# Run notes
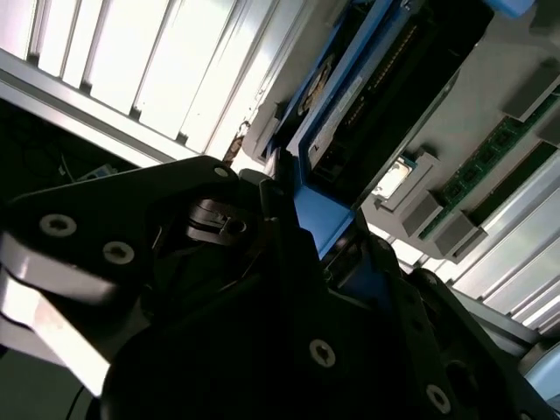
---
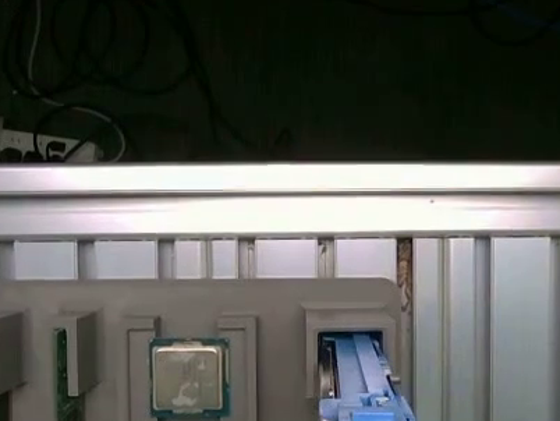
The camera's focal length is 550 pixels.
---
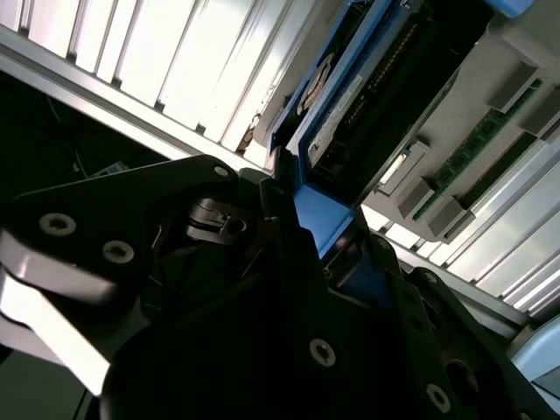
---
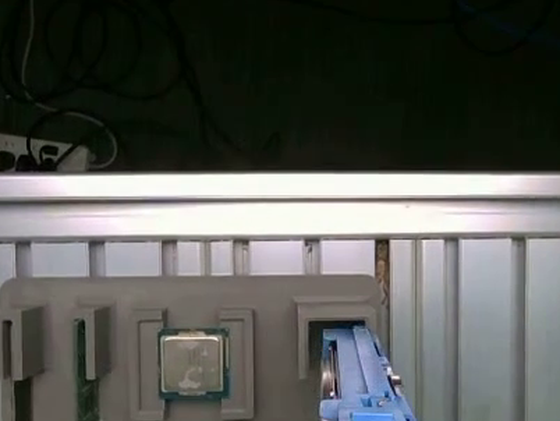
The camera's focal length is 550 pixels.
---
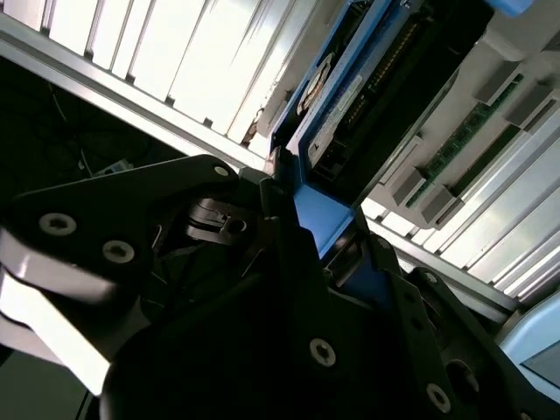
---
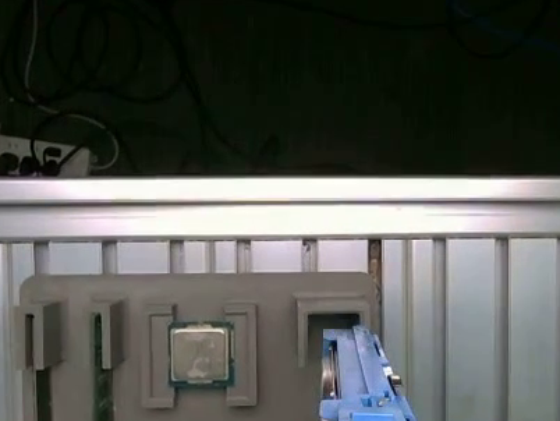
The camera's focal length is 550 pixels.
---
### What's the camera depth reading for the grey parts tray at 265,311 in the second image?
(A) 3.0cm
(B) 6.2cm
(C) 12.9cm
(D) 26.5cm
D

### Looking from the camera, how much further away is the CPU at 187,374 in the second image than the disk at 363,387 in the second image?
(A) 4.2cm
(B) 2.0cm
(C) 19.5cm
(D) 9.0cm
D

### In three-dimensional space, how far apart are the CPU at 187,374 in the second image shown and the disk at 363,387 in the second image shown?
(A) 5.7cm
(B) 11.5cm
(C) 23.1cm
B

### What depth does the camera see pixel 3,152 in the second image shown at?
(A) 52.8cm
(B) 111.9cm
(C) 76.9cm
B

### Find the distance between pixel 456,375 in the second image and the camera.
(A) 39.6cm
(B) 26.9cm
B

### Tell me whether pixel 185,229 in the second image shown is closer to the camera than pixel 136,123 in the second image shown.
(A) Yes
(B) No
A

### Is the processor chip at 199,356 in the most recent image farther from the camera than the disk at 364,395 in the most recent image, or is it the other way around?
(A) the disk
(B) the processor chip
B

